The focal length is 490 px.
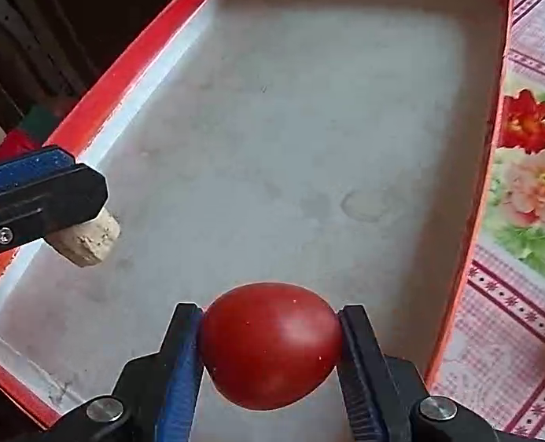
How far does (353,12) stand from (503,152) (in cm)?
13.7

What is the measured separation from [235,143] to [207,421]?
13.3 centimetres

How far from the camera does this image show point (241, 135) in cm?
23.6

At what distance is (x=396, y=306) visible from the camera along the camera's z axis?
6.46 inches

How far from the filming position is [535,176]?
182 mm

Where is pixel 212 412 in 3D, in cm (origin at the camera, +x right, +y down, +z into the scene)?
(-2.1, 6.7, 15.9)

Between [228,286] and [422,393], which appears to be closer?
[422,393]

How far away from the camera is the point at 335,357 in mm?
109

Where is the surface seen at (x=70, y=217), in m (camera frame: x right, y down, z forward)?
(-0.064, 0.000, 0.145)

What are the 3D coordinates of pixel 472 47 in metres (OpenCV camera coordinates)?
(0.107, -0.091, 0.230)

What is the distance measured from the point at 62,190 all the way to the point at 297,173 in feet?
0.346

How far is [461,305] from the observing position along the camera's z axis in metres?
0.160

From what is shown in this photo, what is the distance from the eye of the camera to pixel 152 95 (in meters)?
0.280

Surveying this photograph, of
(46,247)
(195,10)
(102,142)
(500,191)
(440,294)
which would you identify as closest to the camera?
(440,294)

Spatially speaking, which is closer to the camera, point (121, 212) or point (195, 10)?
point (121, 212)

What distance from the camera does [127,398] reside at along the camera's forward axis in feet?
0.283

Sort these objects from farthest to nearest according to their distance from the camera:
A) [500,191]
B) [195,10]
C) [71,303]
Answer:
[195,10]
[71,303]
[500,191]

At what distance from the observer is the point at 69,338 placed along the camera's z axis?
0.192m

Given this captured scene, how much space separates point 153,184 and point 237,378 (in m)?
0.148

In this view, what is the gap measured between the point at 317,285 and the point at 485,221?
0.071m

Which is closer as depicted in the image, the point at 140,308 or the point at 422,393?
the point at 422,393

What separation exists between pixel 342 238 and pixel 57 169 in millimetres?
108

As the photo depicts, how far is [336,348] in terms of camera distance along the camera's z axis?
0.109 metres
